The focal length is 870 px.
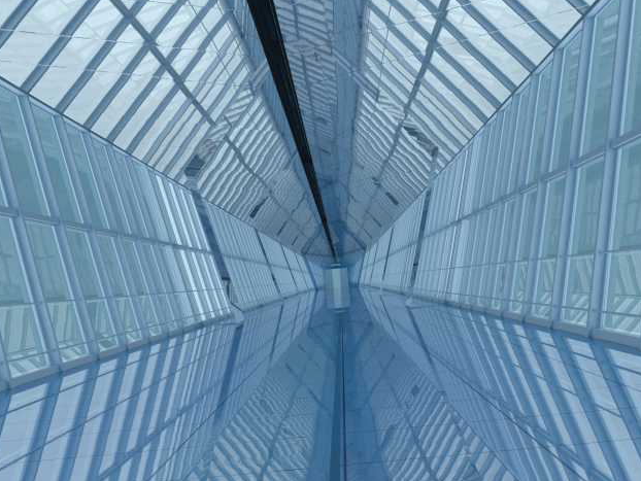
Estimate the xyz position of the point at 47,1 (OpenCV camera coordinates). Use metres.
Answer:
(-2.96, -2.51, 9.13)

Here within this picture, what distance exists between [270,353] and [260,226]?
1628 inches

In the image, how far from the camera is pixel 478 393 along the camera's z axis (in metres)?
7.08

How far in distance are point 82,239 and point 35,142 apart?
15500 mm

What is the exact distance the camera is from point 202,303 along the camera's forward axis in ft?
84.4

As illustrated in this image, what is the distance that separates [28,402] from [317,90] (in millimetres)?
5970

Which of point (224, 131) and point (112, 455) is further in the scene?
point (224, 131)

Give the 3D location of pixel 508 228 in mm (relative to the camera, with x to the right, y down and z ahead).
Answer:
(6079, -448, 29311)

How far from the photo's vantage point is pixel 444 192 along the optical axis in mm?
25687

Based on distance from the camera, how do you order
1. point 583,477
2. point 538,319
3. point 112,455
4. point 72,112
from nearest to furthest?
point 583,477 → point 112,455 → point 538,319 → point 72,112

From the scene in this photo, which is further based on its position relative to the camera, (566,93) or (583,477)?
(566,93)

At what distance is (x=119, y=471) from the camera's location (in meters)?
5.33

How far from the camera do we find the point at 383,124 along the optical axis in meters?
18.3

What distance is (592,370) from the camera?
788 cm

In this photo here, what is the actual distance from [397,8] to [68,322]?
21.0 m

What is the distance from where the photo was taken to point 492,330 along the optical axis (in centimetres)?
1379

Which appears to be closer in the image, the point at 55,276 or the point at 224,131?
the point at 224,131

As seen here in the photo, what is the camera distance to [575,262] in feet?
81.5

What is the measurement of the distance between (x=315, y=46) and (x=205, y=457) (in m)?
6.22

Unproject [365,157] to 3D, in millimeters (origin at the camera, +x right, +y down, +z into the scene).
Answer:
(1154, -2118, 22889)

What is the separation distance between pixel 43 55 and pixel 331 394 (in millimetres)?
6830

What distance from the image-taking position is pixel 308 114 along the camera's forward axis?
14.9 m

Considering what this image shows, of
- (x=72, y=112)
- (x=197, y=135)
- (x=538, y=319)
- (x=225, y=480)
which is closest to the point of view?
(x=225, y=480)
